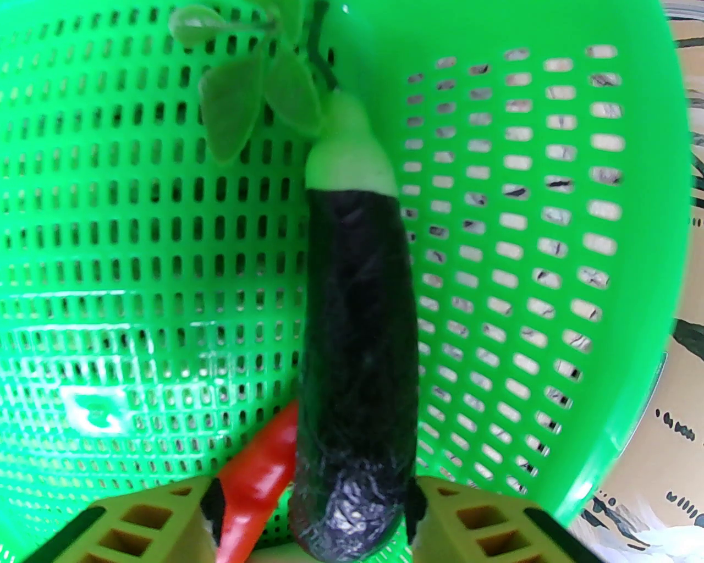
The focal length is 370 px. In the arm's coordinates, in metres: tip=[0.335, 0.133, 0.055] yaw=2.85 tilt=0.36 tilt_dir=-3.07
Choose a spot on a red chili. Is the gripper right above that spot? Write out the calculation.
Red chili: pixel (258, 479)
Spot straight below the gripper: (322, 460)
Gap right in the image ≈ -0.016 m
Gap up in the image ≈ -0.035 m
Image right, in the arm's axes = (cos(yaw), sin(yaw)) = (cos(2.85), sin(2.85)) = (-0.958, 0.287)
Image up, in the arm's axes = (-sin(yaw), cos(yaw)) = (-0.287, -0.958)
Move = gap right × image right + gap up × image up = -0.016 × (-0.958, 0.287) + (-0.035) × (-0.287, -0.958) = (0.025, 0.029) m
Goal = tip + move = (0.335, 0.133) + (0.025, 0.029) = (0.360, 0.162) m
Distance to move = √(0.025² + 0.029²) = 0.038 m
Lined up (within 0.02 m)? 0.038 ≥ 0.02, so no
